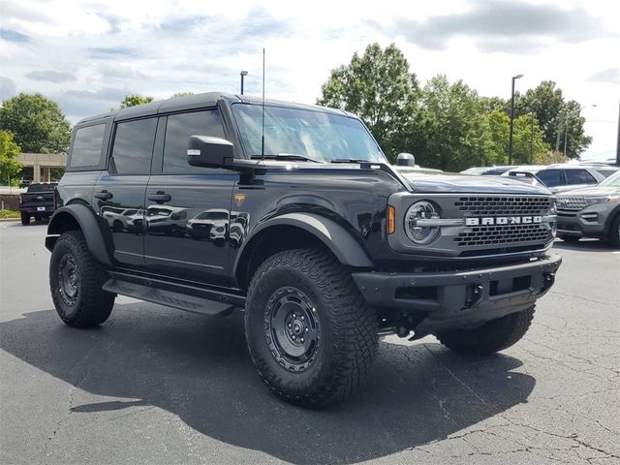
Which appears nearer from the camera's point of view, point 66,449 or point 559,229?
point 66,449

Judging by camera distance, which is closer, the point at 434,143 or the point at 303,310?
the point at 303,310

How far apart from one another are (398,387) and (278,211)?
1445 mm

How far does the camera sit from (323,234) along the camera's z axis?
3.65 m

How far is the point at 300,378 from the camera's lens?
3787 millimetres

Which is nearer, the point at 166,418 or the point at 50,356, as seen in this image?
the point at 166,418

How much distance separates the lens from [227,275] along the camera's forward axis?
4465mm

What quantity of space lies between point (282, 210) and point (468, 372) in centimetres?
187

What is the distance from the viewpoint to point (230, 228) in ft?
14.4

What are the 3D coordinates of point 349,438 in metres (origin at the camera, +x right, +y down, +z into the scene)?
(0.21, 1.11, 3.40)

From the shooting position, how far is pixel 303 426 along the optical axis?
3562 mm

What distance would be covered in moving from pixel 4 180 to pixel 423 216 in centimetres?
6360

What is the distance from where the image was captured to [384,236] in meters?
3.54

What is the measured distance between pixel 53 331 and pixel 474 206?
13.5 feet

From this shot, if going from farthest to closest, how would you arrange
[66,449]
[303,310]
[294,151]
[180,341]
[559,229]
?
[559,229], [180,341], [294,151], [303,310], [66,449]

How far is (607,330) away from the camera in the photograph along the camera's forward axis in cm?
588

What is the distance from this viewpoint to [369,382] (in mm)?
4355

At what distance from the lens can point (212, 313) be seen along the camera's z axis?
4.42m

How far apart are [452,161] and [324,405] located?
50.2 meters

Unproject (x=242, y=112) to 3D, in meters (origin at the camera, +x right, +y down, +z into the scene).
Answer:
(-0.51, -0.90, 4.74)

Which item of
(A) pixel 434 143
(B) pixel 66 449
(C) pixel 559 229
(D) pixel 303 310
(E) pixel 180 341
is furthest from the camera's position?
(A) pixel 434 143

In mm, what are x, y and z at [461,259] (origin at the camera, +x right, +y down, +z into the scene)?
(887, 156, 3693)

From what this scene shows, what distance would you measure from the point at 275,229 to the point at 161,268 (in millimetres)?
1489
